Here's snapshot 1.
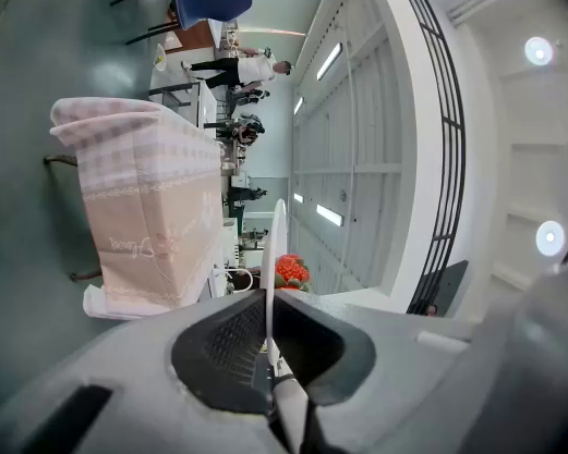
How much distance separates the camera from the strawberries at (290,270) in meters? 0.15 m, roughly.
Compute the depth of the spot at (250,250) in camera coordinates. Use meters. Close to 6.00 m.
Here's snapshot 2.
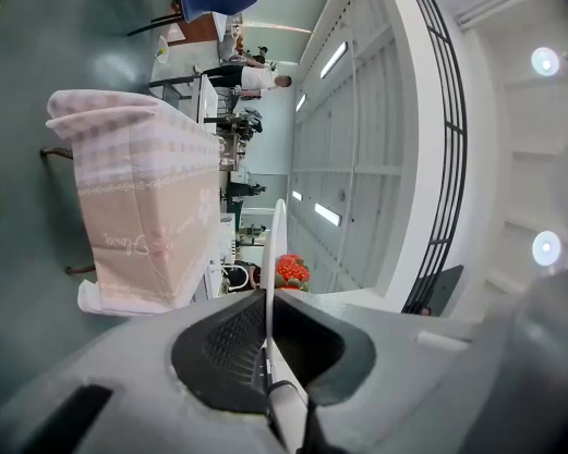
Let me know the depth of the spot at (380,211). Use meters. About 2.28 m from the camera.
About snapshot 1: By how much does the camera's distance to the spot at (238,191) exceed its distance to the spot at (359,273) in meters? Estimated 1.88 m.
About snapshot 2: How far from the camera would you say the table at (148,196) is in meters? Roughly 0.31 m.
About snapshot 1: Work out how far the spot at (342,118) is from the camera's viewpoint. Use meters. Estimated at 2.88 m.
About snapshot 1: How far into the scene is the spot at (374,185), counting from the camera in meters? About 2.34 m.
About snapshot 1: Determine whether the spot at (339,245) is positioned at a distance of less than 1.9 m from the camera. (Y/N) N.
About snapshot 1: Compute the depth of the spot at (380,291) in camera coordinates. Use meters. Close to 1.98 m.
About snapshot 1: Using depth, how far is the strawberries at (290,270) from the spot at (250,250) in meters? Somewhere around 6.04 m.
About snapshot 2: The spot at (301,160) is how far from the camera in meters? Somewhere near 5.10 m.
